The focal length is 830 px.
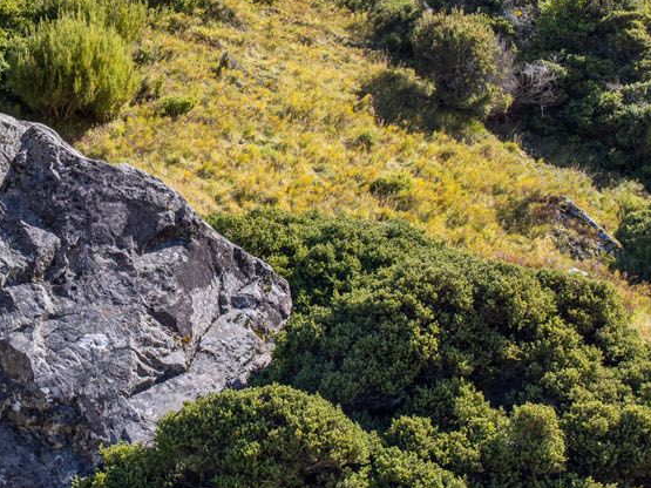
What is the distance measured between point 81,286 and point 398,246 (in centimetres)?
317

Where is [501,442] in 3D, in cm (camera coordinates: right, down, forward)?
(105, 123, 586)

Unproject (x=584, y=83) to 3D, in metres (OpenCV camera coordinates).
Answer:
(4.98, -3.27, 17.70)

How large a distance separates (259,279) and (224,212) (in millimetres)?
2023

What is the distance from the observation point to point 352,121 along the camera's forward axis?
13.8m

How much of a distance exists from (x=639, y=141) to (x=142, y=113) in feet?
32.1

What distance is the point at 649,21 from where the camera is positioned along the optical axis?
19485 millimetres

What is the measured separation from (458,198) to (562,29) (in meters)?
8.14

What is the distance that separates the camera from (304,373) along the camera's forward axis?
6.42m

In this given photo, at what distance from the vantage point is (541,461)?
19.0ft

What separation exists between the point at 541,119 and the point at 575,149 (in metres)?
1.00

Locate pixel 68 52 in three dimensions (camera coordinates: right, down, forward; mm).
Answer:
(-3374, -2525, 10369)

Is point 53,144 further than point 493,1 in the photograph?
No

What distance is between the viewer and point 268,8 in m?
16.5

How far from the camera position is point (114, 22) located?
12.2m

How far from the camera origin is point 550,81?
688 inches

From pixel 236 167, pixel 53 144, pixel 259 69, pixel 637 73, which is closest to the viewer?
pixel 53 144

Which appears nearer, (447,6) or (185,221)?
(185,221)

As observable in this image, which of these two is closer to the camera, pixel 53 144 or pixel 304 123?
pixel 53 144

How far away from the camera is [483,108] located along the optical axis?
16.0 metres

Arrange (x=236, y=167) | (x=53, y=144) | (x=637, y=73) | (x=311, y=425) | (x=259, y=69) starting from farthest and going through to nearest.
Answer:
(x=637, y=73)
(x=259, y=69)
(x=236, y=167)
(x=53, y=144)
(x=311, y=425)

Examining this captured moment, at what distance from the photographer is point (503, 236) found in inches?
485

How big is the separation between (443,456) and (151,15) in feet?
34.4
